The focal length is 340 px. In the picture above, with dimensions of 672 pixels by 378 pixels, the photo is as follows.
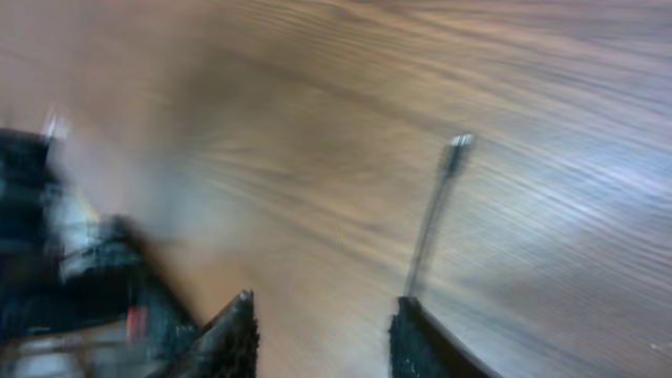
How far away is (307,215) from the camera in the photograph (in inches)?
12.07

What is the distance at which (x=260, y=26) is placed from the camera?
368 mm

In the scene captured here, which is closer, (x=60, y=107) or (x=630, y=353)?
(x=630, y=353)

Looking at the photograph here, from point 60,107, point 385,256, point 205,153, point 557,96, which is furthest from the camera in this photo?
point 60,107

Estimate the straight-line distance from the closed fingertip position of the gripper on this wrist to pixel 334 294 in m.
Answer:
0.195

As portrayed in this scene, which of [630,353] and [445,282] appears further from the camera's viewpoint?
[445,282]

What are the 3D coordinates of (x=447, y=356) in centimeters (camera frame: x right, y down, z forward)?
(2.1, 3.0, 6.1)

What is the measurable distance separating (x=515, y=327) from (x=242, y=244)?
255 mm

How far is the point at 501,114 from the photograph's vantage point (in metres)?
0.219

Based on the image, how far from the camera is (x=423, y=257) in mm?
241

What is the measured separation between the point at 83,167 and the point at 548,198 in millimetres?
749

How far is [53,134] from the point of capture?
0.776 metres

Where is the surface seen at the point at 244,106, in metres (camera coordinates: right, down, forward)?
(-0.097, -0.088, 0.371)

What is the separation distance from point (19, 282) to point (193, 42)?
12.92 inches

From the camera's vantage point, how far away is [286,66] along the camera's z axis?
1.112 feet

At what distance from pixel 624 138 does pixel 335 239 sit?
200 mm

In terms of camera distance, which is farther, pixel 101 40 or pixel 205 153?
pixel 101 40

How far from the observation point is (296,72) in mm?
329

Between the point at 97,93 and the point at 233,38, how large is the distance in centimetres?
40.7

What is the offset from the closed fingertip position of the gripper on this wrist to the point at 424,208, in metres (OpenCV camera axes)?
(0.066, -0.020, 0.149)

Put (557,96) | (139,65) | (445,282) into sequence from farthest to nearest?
1. (139,65)
2. (445,282)
3. (557,96)

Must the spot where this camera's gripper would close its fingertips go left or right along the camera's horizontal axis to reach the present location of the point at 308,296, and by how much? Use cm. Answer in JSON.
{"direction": "left", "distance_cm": 2.1}

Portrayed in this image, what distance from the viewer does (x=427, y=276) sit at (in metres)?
0.238

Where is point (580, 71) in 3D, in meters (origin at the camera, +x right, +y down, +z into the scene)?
(0.144, -0.067, 0.196)

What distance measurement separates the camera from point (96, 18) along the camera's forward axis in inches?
26.52

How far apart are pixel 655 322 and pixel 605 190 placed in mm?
69

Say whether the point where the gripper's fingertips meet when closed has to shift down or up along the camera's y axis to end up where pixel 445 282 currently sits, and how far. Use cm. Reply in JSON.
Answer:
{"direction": "down", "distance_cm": 3.0}
